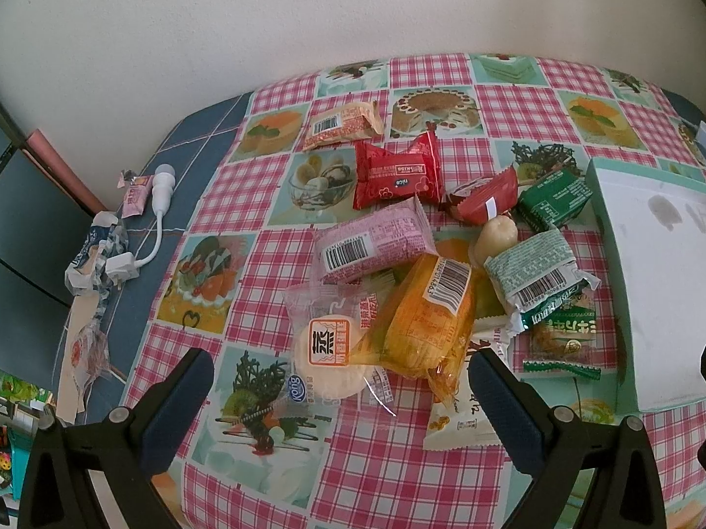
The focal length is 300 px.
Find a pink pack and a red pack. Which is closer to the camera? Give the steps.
Pink pack: pixel (391, 236), depth ~ 22.0 cm
Red pack: pixel (385, 174), depth ~ 25.5 cm
Compare the depths: 22.0 < 25.5
Answer: pink pack
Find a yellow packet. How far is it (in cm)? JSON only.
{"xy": [418, 335], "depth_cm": 15.8}
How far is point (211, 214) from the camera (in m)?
0.362
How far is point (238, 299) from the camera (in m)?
0.278
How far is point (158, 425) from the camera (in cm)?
6.2
